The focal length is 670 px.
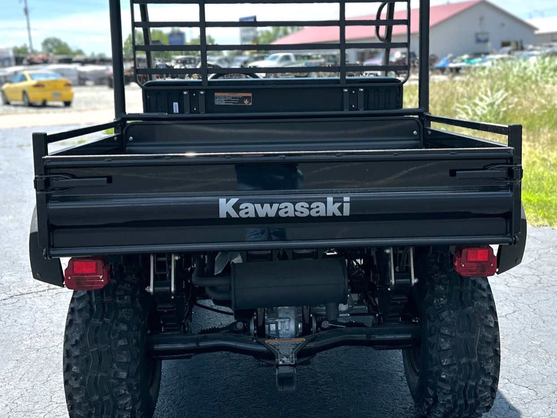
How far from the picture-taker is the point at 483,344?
303 cm

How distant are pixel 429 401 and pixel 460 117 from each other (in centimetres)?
1072

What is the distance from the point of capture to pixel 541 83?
1357 cm

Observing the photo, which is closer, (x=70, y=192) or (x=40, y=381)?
(x=70, y=192)

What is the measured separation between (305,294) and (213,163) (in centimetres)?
73

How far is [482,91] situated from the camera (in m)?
12.7

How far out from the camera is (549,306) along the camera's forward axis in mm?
4901

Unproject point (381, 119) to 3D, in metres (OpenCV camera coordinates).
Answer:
(0.62, -0.55, 4.01)

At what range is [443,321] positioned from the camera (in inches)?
119

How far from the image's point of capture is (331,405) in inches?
139

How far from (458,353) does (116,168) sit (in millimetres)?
1709

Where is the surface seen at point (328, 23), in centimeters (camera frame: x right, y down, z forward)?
(31, -115, 405)

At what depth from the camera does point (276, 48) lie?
13.8 feet

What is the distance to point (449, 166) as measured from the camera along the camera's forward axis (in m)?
2.70

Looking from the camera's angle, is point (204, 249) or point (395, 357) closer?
point (204, 249)

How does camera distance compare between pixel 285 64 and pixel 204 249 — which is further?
pixel 285 64

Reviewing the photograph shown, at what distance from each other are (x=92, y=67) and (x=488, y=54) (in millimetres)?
29824

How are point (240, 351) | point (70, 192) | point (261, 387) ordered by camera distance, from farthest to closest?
point (261, 387) > point (240, 351) > point (70, 192)

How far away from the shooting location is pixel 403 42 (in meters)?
4.11

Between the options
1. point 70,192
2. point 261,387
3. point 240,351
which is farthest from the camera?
point 261,387

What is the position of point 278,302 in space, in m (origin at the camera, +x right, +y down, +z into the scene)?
(0.00, 0.40, 2.92)

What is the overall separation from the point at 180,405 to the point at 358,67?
2.17m

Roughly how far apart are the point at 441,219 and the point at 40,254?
64.8 inches
